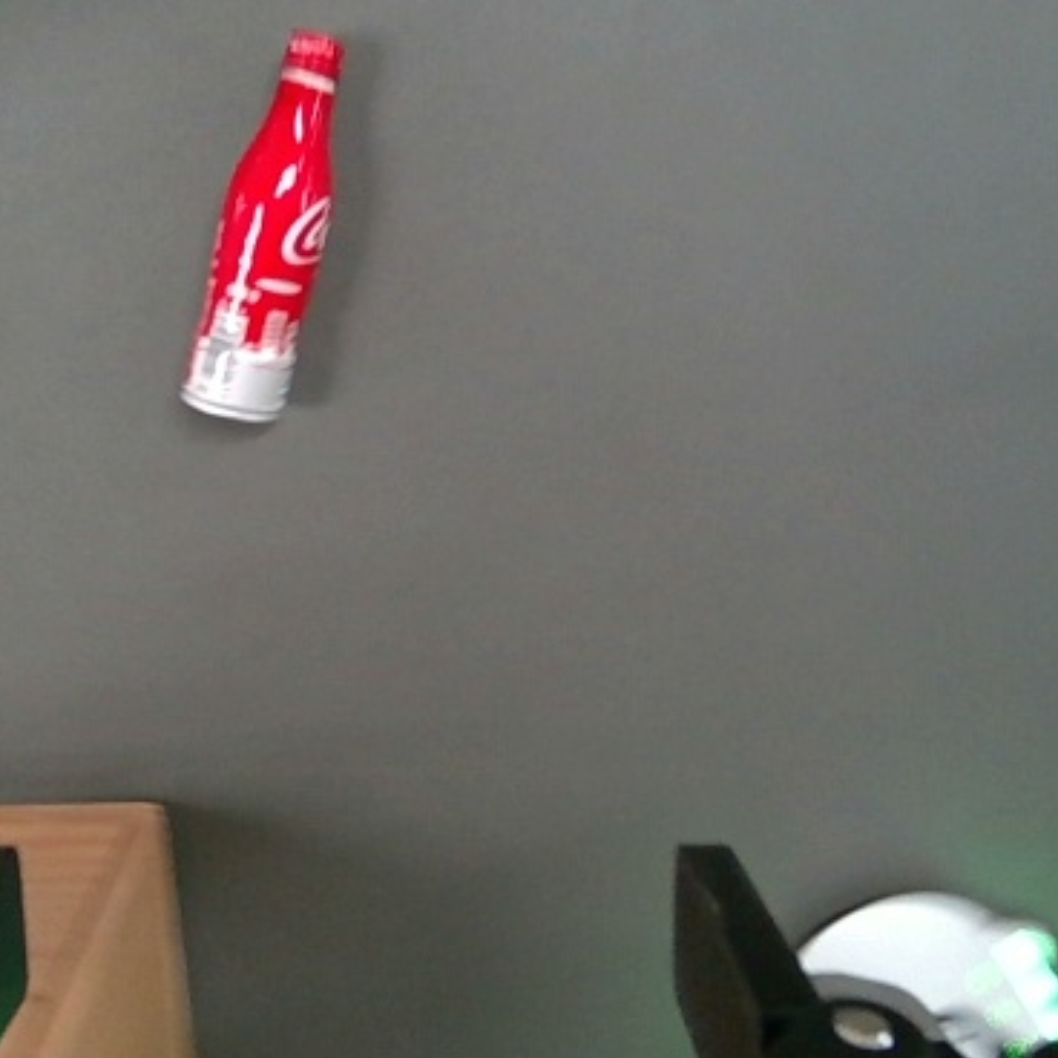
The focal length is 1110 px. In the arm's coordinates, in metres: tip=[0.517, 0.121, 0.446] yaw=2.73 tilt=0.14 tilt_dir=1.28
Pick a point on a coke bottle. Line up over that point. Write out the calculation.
Coke bottle: pixel (265, 237)
Going straight down, the gripper lands at: (376, 361)
Error right in the picture: about -0.049 m
Error up in the picture: about 0.068 m
Picture right, in the arm's axes = (cos(yaw), sin(yaw)) = (cos(2.73), sin(2.73)) = (-0.916, 0.400)
Picture up, in the arm's axes = (-sin(yaw), cos(yaw)) = (-0.400, -0.916)
Move = error right * picture right + error up * picture up = -0.049 * (-0.916, 0.400) + 0.068 * (-0.400, -0.916) = (0.018, -0.082) m
New position = tip + move = (0.517, 0.121) + (0.018, -0.082) = (0.535, 0.039) m
Length of the move = sqrt(0.018^2 + (-0.082)^2) = 0.084 m
Lined up already (within 0.02 m)? 0.084 >= 0.02, so no
